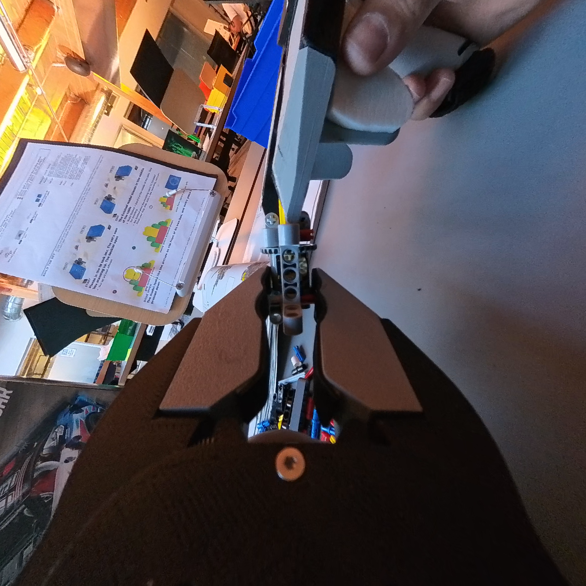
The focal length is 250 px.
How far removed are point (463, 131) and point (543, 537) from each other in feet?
0.673

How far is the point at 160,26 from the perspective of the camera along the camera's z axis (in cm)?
473.9

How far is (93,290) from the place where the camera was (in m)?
0.432

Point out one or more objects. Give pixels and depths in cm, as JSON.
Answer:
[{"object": "gear", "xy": [269, 250], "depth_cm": 11.5}, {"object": "grey table", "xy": [444, 285], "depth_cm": 13.9}, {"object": "blue bin", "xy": [253, 85], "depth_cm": 35.1}, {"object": "printed sheet", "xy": [104, 222], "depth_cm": 46.0}]

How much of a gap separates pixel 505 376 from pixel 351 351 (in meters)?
0.078

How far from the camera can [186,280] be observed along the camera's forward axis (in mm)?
438

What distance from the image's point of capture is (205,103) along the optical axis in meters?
1.778

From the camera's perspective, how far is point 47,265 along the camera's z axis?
0.438 metres

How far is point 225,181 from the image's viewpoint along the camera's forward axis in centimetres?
50.1

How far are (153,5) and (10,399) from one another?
24.535 ft

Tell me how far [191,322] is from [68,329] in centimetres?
168.3

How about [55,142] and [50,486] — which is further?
[55,142]

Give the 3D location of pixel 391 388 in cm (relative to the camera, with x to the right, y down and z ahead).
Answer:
(2.7, 2.7, 6.9)

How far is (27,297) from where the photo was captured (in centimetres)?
489.3

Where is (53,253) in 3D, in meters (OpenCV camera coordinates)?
(-0.433, -0.071, 0.444)

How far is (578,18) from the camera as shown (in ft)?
0.413

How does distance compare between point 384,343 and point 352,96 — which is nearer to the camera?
point 384,343

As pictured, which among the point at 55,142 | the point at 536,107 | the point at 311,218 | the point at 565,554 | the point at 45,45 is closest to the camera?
the point at 565,554
